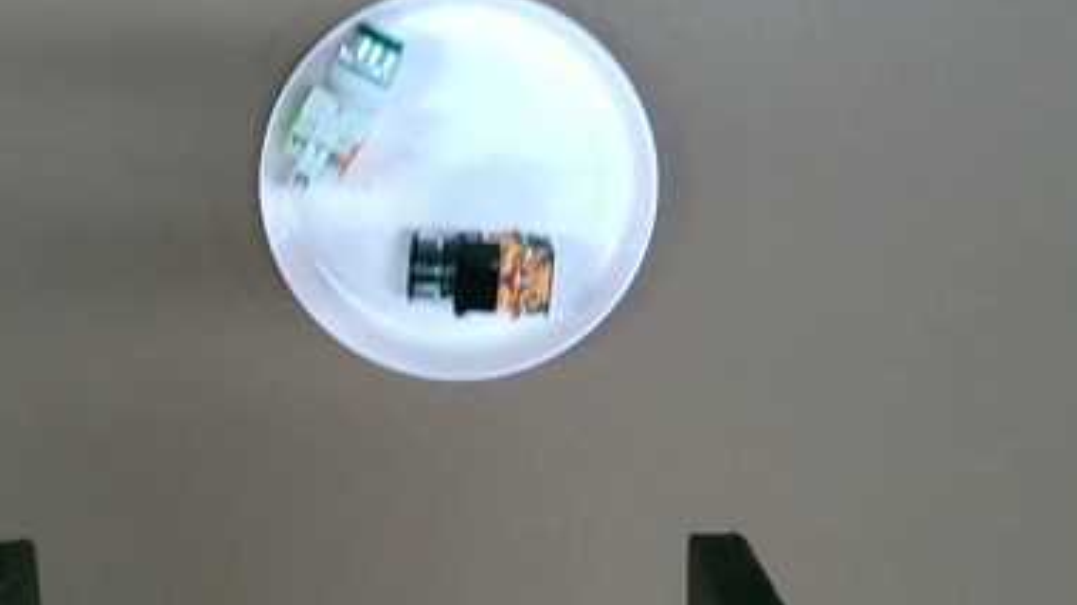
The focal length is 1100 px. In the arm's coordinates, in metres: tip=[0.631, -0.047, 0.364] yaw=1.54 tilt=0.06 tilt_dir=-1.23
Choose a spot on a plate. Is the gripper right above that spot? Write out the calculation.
Plate: at (515, 126)
Going straight down, the gripper lands at: (449, 176)
Offset right in the image ≈ 0.031 m
Offset up in the image ≈ 0.024 m
Image right, in the arm's axes = (cos(yaw), sin(yaw)) = (cos(1.54), sin(1.54)) = (0.031, 1.000)
Image up, in the arm's axes = (-sin(yaw), cos(yaw)) = (-1.000, 0.031)
Move = offset right * image right + offset up * image up = 0.031 * (0.031, 1.000) + 0.024 * (-1.000, 0.031) = (-0.023, 0.032) m
Target = tip + move = (0.631, -0.047) + (-0.023, 0.032) = (0.608, -0.015) m
Length of the move = sqrt((-0.023)^2 + 0.032^2) = 0.039 m
Lined up (within 0.02 m)? 0.039 >= 0.02, so no
